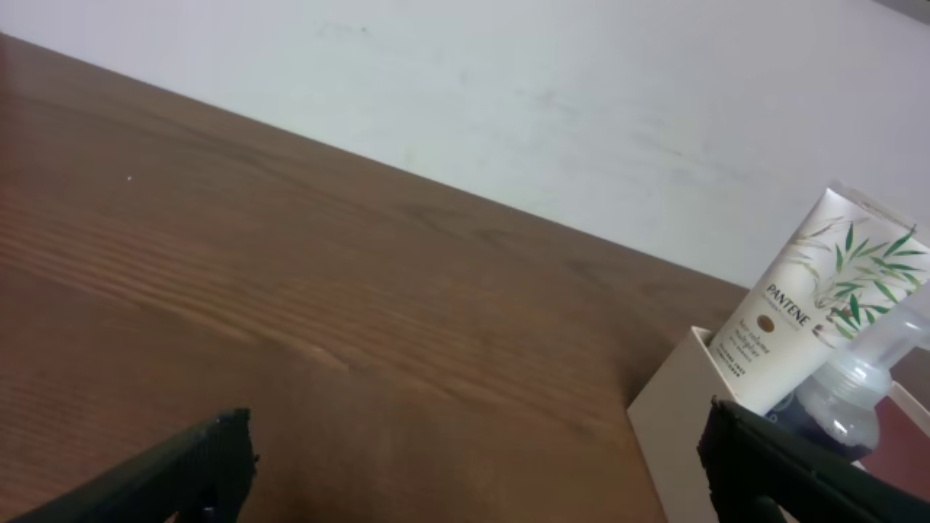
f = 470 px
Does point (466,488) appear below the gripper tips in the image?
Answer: Yes.
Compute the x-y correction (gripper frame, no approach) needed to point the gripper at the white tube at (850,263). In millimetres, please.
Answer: The gripper should go 204 mm right and 38 mm down.
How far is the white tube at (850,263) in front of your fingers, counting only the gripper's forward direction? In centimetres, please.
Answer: Estimated 15.3 cm.
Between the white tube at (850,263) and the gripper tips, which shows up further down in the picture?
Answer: The gripper tips are further down in the picture.
